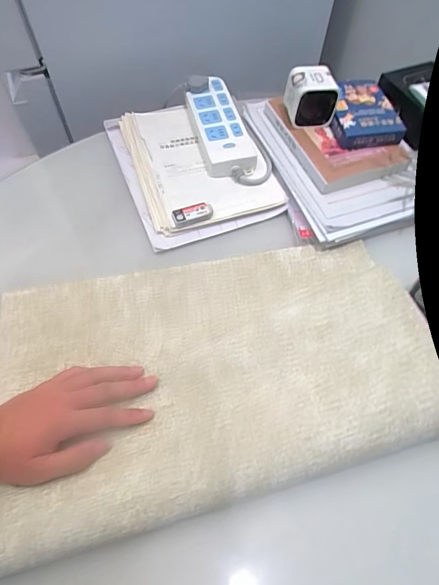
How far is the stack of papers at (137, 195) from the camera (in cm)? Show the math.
Edges: (103, 123), (287, 209)
Real size: about 32.4 cm
Size in the image = sqrt((287 - 103)^2 + (209 - 123)^2) = 203 px
Focal length: about 370 px
Depth = focal length * real size / size in the image = 370 * 32.4 / 203 = 59.1 cm
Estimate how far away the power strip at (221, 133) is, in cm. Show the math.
Edges: (210, 76), (248, 172)
Real size: about 17.1 cm
Size in the image = sqrt((248 - 210)^2 + (172 - 76)^2) = 103 px
Depth = focal length * real size / size in the image = 370 * 17.1 / 103 = 61.4 cm
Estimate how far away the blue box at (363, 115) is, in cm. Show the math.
Edges: (330, 126), (404, 126)
Real size: about 11.5 cm
Size in the image = 404 - 330 = 74 px
Depth = focal length * real size / size in the image = 370 * 11.5 / 74 = 57.5 cm
